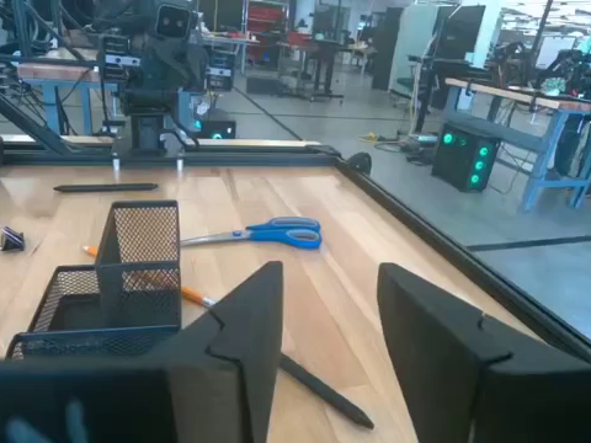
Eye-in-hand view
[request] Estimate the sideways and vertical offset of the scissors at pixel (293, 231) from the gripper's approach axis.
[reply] left 0.7 cm / down 14.2 cm
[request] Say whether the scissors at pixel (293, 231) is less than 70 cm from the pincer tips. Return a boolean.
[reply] true
